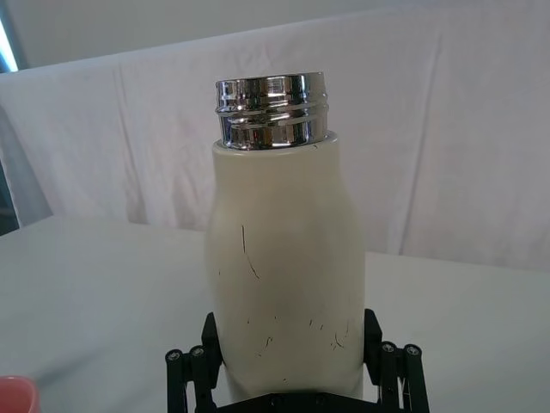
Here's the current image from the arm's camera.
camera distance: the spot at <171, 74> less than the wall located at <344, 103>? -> No.
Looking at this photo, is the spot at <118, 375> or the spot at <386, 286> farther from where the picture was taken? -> The spot at <386, 286>.
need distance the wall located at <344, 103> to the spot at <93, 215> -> 25.0 inches.
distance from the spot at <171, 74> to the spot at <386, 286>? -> 18.9 inches.
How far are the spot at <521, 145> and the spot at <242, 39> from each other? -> 16.0 inches.
